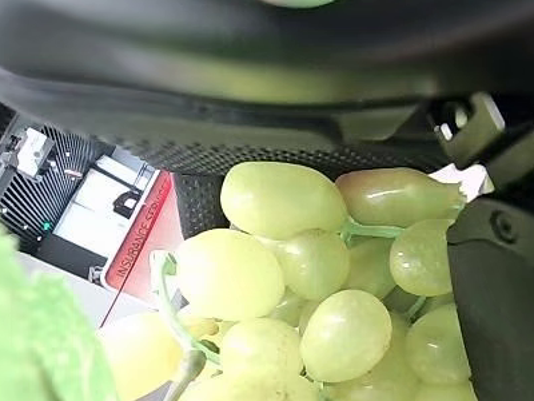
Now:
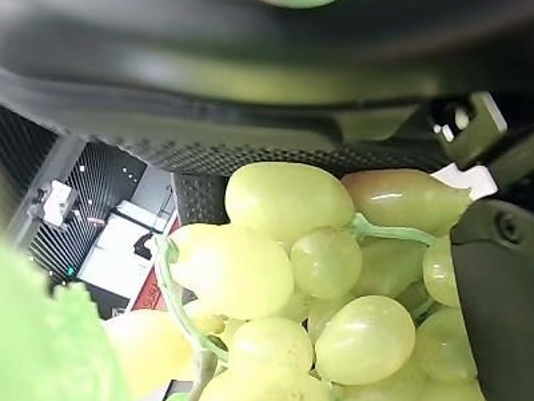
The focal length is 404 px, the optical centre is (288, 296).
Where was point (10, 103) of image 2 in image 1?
on the gripper
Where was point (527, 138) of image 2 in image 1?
on the gripper
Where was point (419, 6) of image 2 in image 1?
on the gripper
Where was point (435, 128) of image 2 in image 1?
on the gripper
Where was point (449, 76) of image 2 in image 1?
on the gripper
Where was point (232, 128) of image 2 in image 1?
on the gripper
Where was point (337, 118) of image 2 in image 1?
on the gripper
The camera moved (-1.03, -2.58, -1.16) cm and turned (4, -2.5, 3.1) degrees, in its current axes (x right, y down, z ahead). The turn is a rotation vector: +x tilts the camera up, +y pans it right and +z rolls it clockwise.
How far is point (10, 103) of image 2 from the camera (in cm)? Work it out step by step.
Match in image 1: it moves with the camera, so can't triangulate
Depth by eye ≈ 6.3 cm
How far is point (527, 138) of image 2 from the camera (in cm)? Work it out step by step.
Match in image 1: it moves with the camera, so can't triangulate
Depth by eye ≈ 5.6 cm
